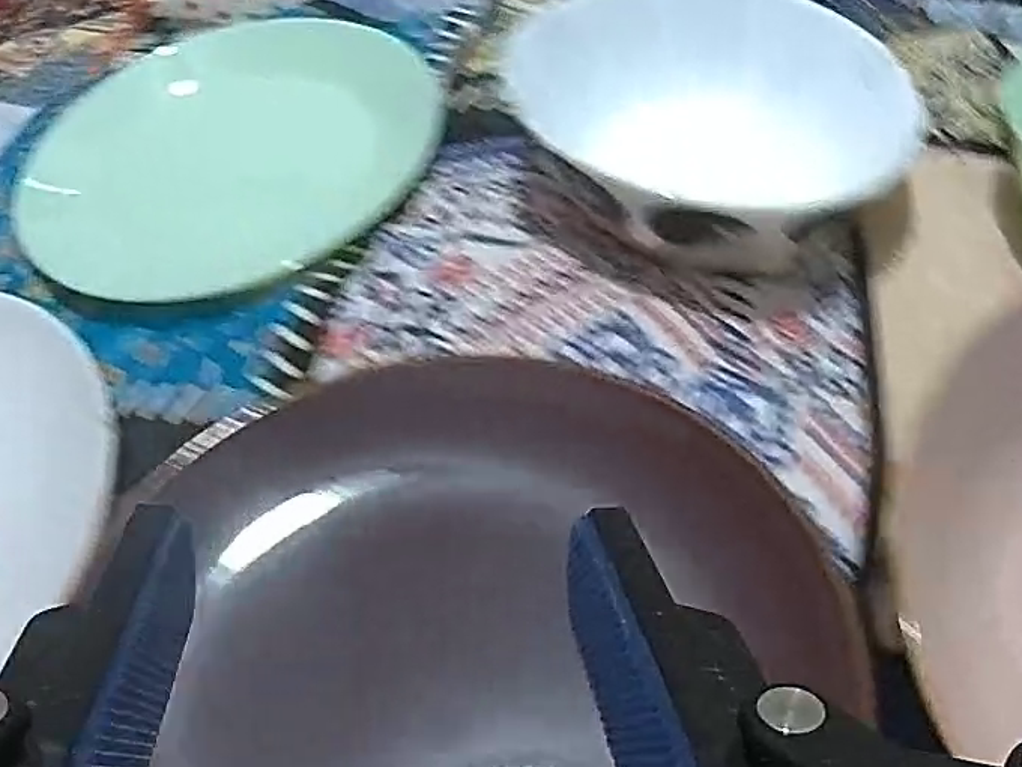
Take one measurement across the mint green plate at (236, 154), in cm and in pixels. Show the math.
Physical size: about 18.2 cm
Edge pixels: (29, 258), (423, 61)
Size in the image = sqrt((423 - 29)^2 + (258 - 61)^2) = 441 px
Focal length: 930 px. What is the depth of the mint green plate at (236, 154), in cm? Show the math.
Depth = focal length * physical size / size in the image = 930 * 18.2 / 441 = 38.4 cm
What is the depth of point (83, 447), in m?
0.275
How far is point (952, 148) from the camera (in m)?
0.305
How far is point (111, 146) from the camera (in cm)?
40.2
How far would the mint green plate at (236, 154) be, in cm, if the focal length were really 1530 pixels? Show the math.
Depth = focal length * physical size / size in the image = 1530 * 18.2 / 441 = 63.1 cm
